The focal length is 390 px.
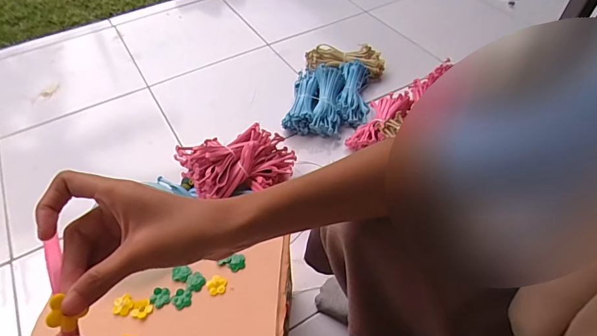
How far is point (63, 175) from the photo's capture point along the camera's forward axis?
0.247 metres

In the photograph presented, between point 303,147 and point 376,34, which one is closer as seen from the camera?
point 303,147

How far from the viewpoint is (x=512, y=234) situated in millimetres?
326

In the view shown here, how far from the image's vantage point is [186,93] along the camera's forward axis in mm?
1079

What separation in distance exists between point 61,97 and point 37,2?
1.063 m

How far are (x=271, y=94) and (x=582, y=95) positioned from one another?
0.928 metres

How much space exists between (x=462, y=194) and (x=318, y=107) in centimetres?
64.5

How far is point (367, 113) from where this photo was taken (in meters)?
0.976

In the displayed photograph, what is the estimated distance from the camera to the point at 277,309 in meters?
0.453

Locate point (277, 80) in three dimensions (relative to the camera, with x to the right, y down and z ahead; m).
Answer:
(-0.061, -0.254, 1.123)

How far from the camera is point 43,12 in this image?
176.6 cm

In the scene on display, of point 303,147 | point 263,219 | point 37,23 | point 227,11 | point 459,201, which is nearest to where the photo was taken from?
point 263,219

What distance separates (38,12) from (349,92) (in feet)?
5.355

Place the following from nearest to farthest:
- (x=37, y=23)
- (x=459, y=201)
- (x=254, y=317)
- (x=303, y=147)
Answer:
(x=459, y=201), (x=254, y=317), (x=303, y=147), (x=37, y=23)

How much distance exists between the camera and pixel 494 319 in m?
0.367

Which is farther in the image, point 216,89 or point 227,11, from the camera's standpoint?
point 227,11

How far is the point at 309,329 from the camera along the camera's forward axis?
677 mm

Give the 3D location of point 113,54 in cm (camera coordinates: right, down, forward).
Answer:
(-58.3, -35.7, 121.1)

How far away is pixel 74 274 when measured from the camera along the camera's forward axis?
24.2 centimetres

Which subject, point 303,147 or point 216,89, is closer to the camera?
point 303,147

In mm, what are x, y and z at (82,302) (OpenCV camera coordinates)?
(-128, 80, 231)

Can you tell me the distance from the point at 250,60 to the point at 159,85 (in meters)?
0.264

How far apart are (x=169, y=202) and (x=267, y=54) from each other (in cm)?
97.3
